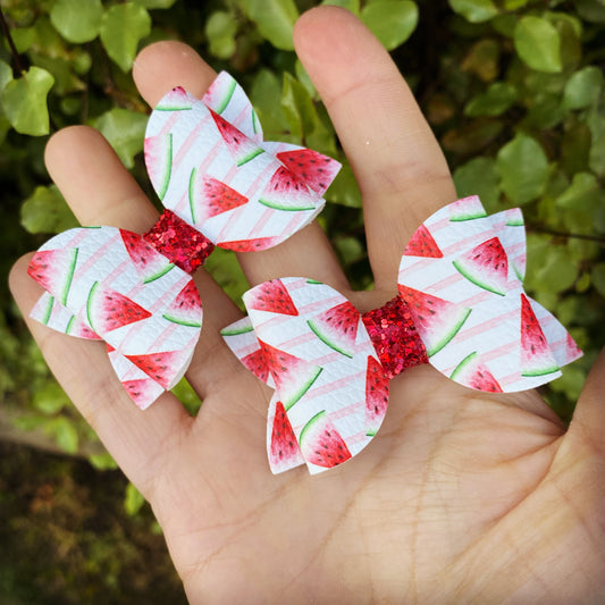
the red glitter center seen at column 395, row 337 longest visible dimension - 0.6 inches
measured depth of the red glitter center seen at column 395, row 337 - 7.8 inches
the red glitter center seen at column 395, row 337_width - 0.4 inches
